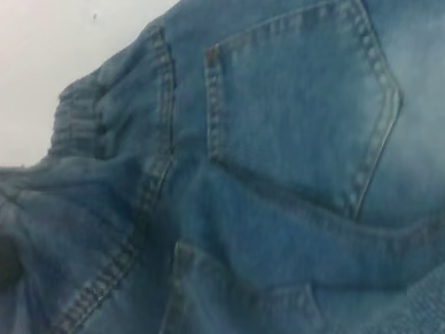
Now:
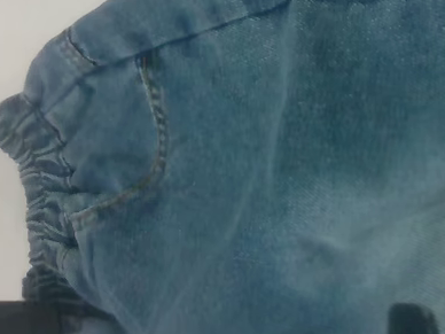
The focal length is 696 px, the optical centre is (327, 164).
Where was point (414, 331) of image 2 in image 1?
on the gripper
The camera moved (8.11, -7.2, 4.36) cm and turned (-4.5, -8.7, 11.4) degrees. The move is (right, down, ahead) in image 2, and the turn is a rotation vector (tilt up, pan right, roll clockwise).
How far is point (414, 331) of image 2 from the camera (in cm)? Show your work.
In image 1: it moves with the camera, so can't triangulate
Estimated depth: about 11.0 cm
